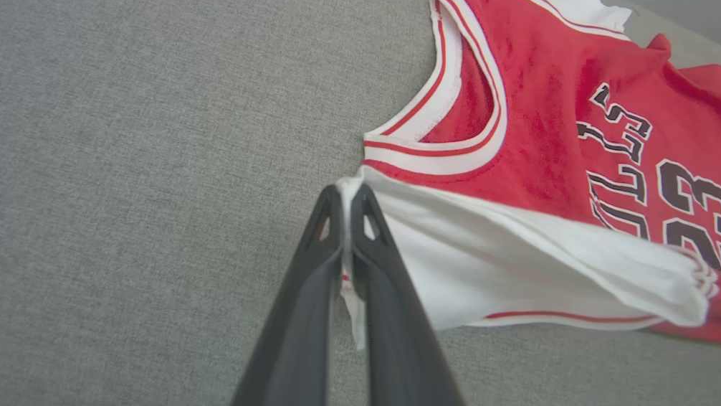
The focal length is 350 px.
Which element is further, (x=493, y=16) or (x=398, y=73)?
(x=493, y=16)

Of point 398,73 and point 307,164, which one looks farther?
point 398,73

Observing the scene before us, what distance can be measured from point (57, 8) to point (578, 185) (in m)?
0.349

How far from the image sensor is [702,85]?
301mm

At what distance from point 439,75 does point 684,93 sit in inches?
9.54

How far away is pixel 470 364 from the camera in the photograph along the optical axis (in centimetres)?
19.6

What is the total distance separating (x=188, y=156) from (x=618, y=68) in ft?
1.052

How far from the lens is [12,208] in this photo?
15.1 centimetres

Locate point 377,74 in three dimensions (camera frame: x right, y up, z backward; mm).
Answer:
(12, 87, -229)

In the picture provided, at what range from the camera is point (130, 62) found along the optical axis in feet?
0.611

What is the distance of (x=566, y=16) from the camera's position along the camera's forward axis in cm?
31.1

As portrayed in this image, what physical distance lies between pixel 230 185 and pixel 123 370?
0.319ft

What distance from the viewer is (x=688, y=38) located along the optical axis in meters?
0.386

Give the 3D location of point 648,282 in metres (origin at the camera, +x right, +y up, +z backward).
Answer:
(0.109, -0.030, -0.140)

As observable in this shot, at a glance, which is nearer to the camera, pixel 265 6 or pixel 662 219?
pixel 265 6

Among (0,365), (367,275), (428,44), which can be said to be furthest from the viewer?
(428,44)

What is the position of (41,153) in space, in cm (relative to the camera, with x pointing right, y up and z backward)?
(-16.2, 2.4, -16.0)

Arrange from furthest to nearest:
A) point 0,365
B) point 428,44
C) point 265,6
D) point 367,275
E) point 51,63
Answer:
point 428,44 > point 265,6 > point 51,63 > point 0,365 > point 367,275

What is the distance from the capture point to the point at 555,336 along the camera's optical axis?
0.211 m

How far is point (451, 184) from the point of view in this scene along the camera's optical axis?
0.680 feet

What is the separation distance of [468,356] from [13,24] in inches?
12.70

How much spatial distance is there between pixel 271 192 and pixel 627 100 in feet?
0.963

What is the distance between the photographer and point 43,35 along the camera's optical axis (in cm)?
17.7
